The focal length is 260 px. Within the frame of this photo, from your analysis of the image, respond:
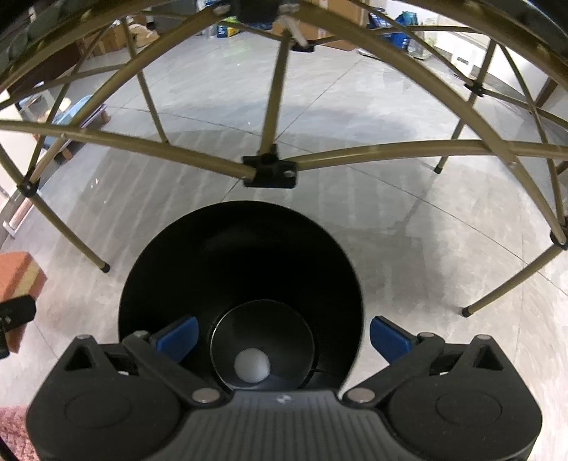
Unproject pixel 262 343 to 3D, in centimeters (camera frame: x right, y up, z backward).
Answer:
(-4.1, -15.5, -45.1)

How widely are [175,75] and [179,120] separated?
0.510 m

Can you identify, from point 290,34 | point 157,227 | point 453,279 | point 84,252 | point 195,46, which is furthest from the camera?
point 195,46

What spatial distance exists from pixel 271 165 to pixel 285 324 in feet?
1.055

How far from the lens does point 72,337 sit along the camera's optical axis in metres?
0.442

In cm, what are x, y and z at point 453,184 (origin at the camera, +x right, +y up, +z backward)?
(48.7, 20.7, -63.5)

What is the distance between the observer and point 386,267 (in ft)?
1.708

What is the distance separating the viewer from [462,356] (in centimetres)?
6.6

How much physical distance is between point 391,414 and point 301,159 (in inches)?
8.08

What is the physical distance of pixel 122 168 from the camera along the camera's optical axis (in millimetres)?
675

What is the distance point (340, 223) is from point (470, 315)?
14.35 inches

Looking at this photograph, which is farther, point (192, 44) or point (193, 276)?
point (192, 44)

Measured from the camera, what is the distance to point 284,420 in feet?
0.158

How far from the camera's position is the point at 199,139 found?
71.2 cm

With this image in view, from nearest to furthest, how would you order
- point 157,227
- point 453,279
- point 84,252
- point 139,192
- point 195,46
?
point 84,252 → point 453,279 → point 157,227 → point 139,192 → point 195,46

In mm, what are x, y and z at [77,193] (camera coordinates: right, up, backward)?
(-672, 204, -640)

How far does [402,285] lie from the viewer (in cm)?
50.2

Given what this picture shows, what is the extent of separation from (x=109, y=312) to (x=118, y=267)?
10.9cm

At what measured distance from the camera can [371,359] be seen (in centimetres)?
43.7

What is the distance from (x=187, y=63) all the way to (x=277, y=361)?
1.463 metres

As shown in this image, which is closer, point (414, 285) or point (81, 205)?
point (414, 285)

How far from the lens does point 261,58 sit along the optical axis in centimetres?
103.3

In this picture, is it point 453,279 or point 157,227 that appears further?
point 157,227
